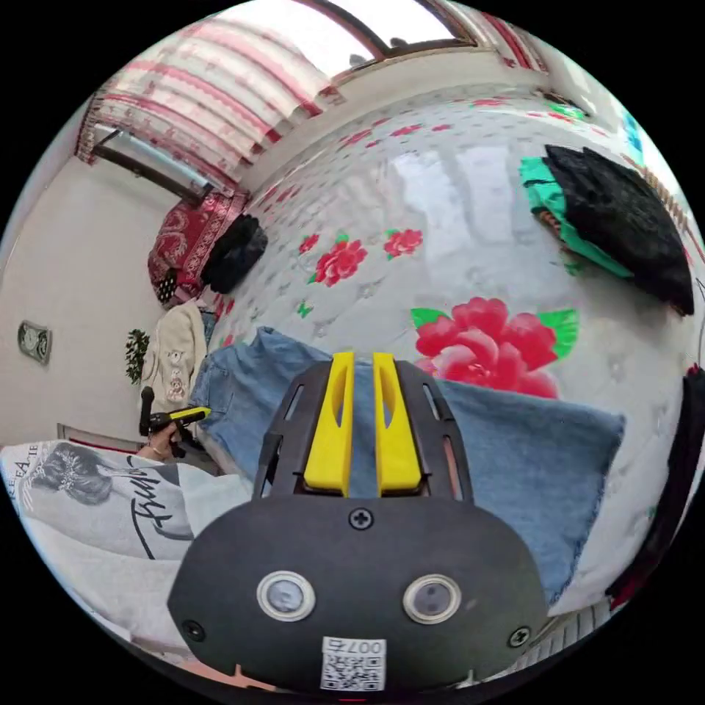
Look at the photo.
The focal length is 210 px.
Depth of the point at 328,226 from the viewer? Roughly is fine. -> 60cm from the camera.
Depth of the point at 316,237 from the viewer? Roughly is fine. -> 61cm from the camera.
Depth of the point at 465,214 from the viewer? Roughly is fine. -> 34cm from the camera.
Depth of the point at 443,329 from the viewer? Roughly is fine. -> 32cm from the camera.
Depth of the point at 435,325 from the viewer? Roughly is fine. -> 33cm from the camera.
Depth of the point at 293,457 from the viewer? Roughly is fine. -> 7cm from the camera.
